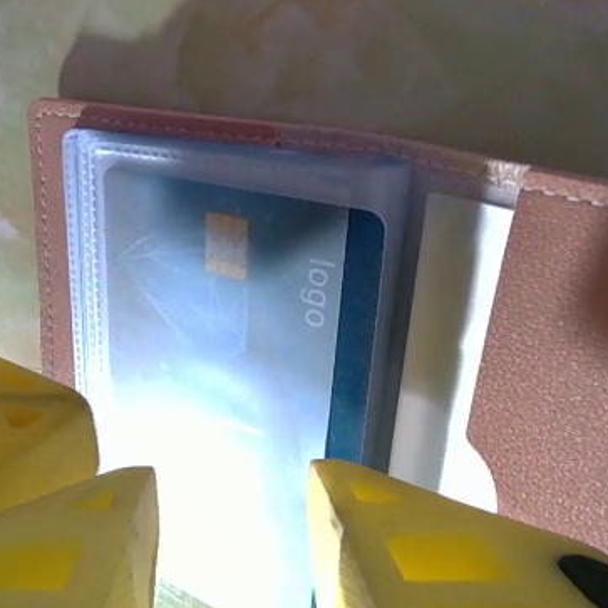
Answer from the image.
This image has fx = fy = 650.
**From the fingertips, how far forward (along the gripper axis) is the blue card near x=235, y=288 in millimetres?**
28 mm

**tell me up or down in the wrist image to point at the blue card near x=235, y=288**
Up

